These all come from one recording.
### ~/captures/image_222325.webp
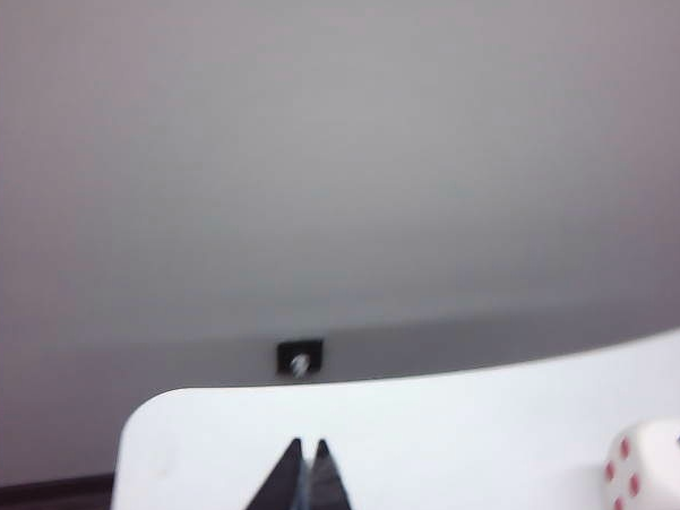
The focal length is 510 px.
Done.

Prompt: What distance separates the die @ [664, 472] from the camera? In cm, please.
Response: 36.2

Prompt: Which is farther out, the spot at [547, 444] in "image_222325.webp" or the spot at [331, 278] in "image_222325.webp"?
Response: spot at [331, 278] in "image_222325.webp"

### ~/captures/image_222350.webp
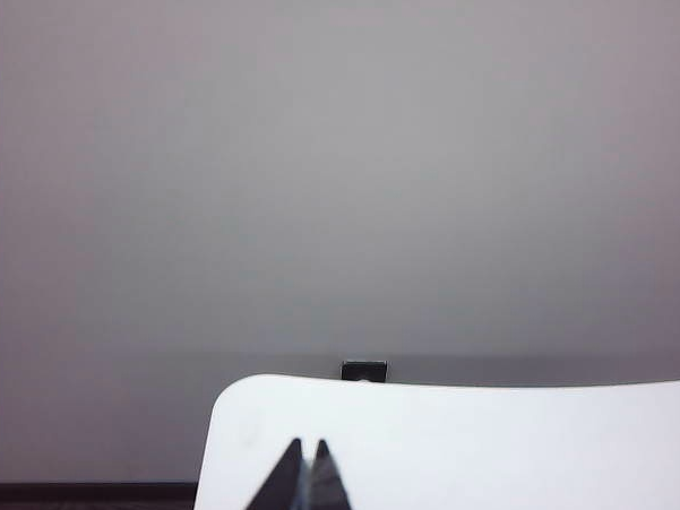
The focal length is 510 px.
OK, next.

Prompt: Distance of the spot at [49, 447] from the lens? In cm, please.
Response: 106.0

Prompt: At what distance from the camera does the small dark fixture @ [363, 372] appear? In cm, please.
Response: 98.9

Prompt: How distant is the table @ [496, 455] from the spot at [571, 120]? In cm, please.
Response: 53.2

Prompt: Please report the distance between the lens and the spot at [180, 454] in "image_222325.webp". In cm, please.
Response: 46.1

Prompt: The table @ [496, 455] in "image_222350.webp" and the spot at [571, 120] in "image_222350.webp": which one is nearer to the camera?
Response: table @ [496, 455] in "image_222350.webp"

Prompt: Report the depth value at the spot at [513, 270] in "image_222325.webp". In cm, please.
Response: 96.7

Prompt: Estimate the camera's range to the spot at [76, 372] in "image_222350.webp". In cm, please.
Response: 96.3

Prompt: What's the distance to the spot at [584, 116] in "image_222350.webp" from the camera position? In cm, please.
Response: 77.0

